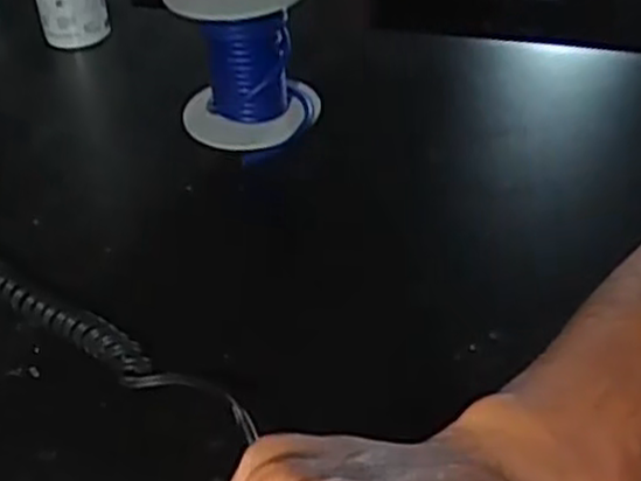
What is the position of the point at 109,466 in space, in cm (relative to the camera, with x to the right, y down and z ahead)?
(-8.5, 9.1, 35.6)

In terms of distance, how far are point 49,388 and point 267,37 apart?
0.243 m

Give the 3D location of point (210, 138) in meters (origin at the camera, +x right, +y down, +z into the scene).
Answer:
(-0.069, -0.064, 0.554)

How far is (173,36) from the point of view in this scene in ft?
2.101

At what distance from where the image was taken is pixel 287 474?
0.220 meters

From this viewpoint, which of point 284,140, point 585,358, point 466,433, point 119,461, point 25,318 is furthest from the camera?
point 284,140

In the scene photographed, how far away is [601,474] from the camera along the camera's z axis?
25.3 centimetres

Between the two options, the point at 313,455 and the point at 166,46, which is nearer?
the point at 313,455

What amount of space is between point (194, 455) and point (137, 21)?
1.374 ft

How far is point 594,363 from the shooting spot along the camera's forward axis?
29.0cm

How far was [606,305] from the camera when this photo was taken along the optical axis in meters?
0.315

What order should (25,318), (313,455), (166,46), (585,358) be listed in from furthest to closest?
1. (166,46)
2. (25,318)
3. (585,358)
4. (313,455)

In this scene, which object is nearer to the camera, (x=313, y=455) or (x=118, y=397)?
(x=313, y=455)

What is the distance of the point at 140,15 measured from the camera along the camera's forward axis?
2.246 ft

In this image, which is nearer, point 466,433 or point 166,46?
point 466,433

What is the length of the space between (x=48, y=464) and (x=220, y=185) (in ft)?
0.751

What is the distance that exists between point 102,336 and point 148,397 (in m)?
0.039

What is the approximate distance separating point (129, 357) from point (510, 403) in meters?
0.177

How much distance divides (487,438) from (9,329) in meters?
0.255

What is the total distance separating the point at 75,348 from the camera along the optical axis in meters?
0.401

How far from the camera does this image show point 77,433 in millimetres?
367

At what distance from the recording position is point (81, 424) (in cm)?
37.1

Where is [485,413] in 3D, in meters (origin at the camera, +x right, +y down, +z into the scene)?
(0.049, 0.051, 0.269)
